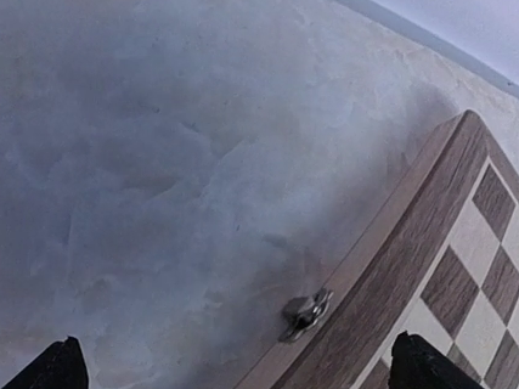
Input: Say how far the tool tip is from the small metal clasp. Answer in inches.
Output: 2.2
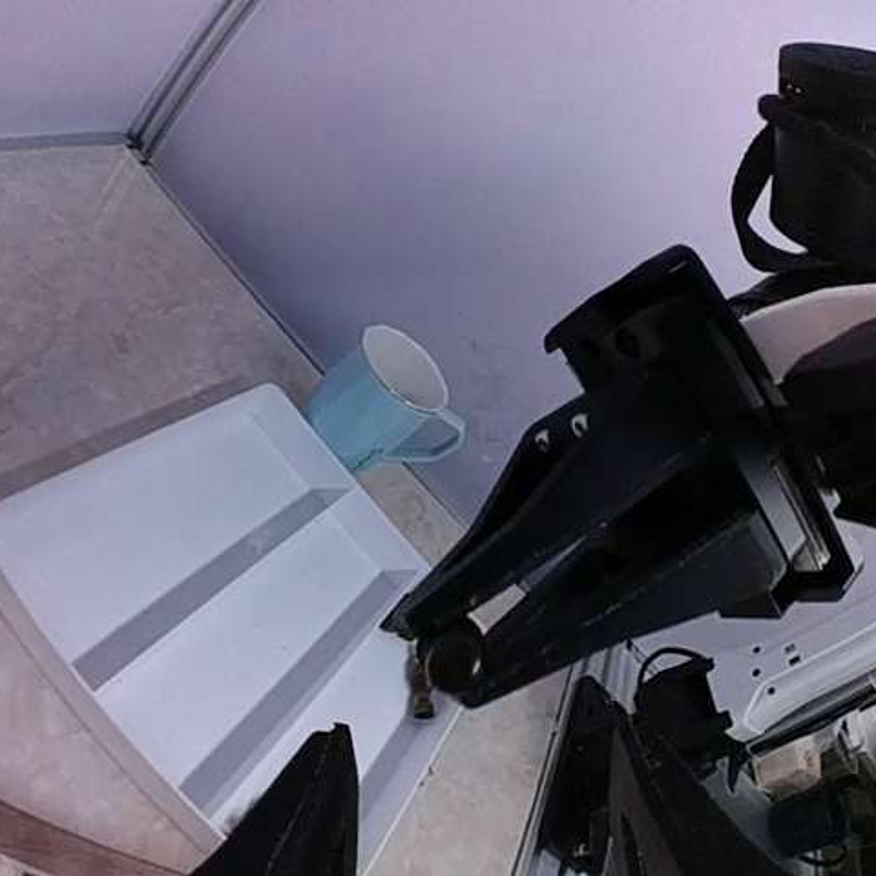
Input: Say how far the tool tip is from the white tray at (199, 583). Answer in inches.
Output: 12.5
